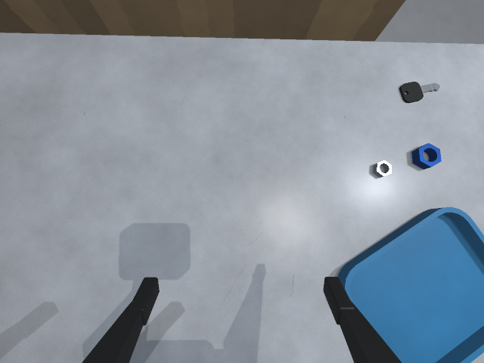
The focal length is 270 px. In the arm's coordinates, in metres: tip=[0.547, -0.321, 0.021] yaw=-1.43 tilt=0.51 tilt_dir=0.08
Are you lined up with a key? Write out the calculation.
Key: pixel (416, 91)
Spot straight below the gripper: (237, 260)
Error right in the image: about 0.170 m
Error up in the image: about 0.154 m
Image right, in the arm's axes = (cos(yaw), sin(yaw)) = (cos(-1.43), sin(-1.43)) = (0.140, -0.990)
Image up, in the arm's axes = (-sin(yaw), cos(yaw)) = (0.990, 0.140)
Move = error right * image right + error up * image up = 0.170 * (0.140, -0.990) + 0.154 * (0.990, 0.140) = (0.176, -0.147) m
Goal = tip + move = (0.547, -0.321) + (0.176, -0.147) = (0.723, -0.468) m
Length of the move = sqrt(0.176^2 + (-0.147)^2) = 0.229 m
Lined up (within 0.02 m)? 0.229 >= 0.02, so no
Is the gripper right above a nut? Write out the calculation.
Nut: pixel (386, 166)
Spot straight below the gripper: (237, 260)
Error right in the image: about 0.134 m
Error up in the image: about 0.080 m
Image right, in the arm's axes = (cos(yaw), sin(yaw)) = (cos(-1.43), sin(-1.43)) = (0.140, -0.990)
Image up, in the arm's axes = (-sin(yaw), cos(yaw)) = (0.990, 0.140)
Move = error right * image right + error up * image up = 0.134 * (0.140, -0.990) + 0.080 * (0.990, 0.140) = (0.098, -0.121) m
Goal = tip + move = (0.547, -0.321) + (0.098, -0.121) = (0.645, -0.442) m
Length of the move = sqrt(0.098^2 + (-0.121)^2) = 0.156 m
Lined up (within 0.02 m)? 0.156 >= 0.02, so no
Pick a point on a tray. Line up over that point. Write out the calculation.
Tray: pixel (424, 287)
Spot straight below the gripper: (237, 260)
Error right in the image: about 0.156 m
Error up in the image: about -0.023 m
Image right, in the arm's axes = (cos(yaw), sin(yaw)) = (cos(-1.43), sin(-1.43)) = (0.140, -0.990)
Image up, in the arm's axes = (-sin(yaw), cos(yaw)) = (0.990, 0.140)
Move = error right * image right + error up * image up = 0.156 * (0.140, -0.990) + (-0.023) * (0.990, 0.140) = (-0.001, -0.158) m
Goal = tip + move = (0.547, -0.321) + (-0.001, -0.158) = (0.546, -0.479) m
Length of the move = sqrt((-0.001)^2 + (-0.158)^2) = 0.158 m
Already lined up (within 0.02 m)? 0.158 >= 0.02, so no
